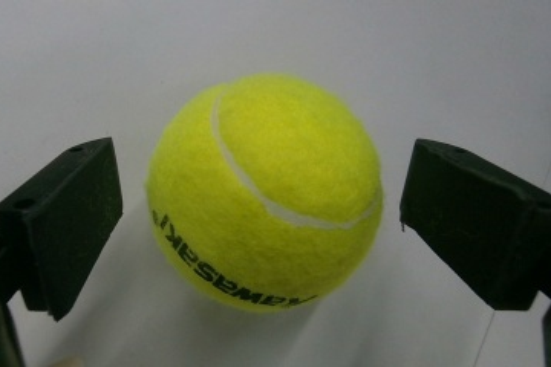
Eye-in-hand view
i wonder if the tennis ball at pixel [264, 190] is wider than 3.5 cm
yes

